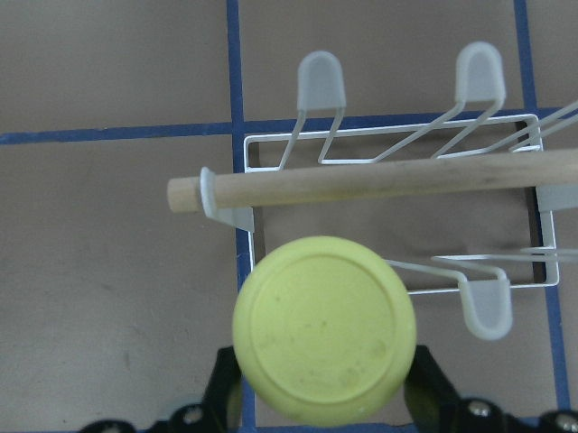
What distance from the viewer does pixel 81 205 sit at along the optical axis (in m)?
0.338

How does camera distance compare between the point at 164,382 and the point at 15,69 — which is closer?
the point at 164,382

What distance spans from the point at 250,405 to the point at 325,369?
21.7 centimetres

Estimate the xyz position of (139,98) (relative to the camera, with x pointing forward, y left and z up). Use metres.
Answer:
(0.344, 0.124, 0.097)

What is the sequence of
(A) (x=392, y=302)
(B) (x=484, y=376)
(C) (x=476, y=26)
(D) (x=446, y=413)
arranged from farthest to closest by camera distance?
(C) (x=476, y=26)
(B) (x=484, y=376)
(A) (x=392, y=302)
(D) (x=446, y=413)

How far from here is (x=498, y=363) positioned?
1.044 feet

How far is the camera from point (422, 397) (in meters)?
0.131

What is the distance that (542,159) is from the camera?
157 millimetres

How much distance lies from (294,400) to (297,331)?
0.021 meters

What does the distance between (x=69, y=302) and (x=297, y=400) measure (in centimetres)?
27.0

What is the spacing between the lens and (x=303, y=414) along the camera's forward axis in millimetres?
130

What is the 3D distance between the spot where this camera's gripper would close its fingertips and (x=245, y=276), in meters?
0.176

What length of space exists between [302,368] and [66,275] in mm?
272

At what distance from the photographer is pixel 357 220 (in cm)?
33.0

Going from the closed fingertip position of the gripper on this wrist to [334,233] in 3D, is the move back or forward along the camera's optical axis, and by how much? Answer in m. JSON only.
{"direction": "forward", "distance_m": 0.170}

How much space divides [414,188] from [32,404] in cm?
33.9

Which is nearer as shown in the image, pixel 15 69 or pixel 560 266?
pixel 560 266

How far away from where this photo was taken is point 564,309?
12.60 inches

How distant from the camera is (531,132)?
12.94 inches

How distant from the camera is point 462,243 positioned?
32.6 cm

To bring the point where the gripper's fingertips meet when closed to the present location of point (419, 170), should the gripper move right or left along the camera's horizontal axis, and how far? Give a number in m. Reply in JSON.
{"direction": "right", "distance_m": 0.036}

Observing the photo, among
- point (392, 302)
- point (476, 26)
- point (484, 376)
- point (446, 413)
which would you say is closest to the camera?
point (446, 413)

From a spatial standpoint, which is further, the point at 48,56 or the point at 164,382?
the point at 48,56

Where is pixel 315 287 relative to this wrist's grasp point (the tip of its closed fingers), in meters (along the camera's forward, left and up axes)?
(-0.022, 0.004, 0.034)

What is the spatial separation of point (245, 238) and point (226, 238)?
15 mm

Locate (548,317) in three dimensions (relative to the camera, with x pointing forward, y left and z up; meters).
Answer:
(0.320, -0.197, -0.078)

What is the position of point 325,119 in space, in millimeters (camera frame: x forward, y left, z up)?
(338, -28, 78)
